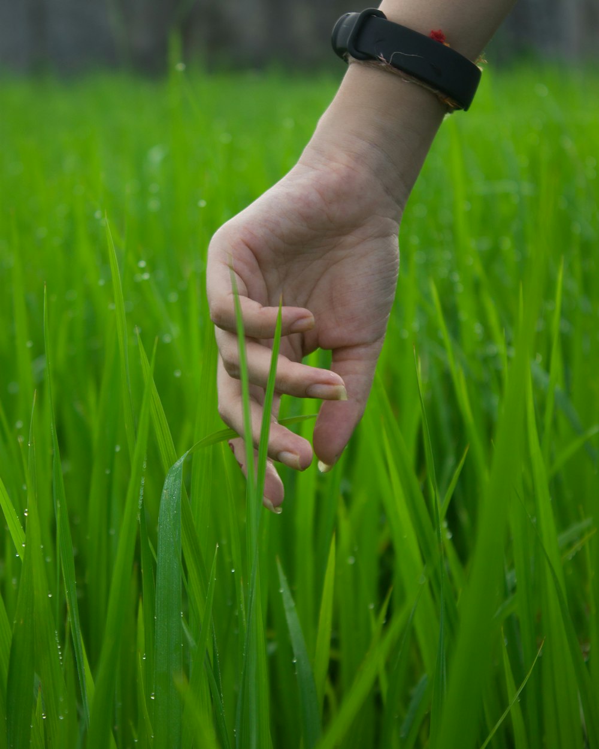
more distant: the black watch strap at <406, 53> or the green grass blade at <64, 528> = black watch strap
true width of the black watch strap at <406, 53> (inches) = 0.7
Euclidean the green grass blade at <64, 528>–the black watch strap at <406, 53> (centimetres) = 25.4
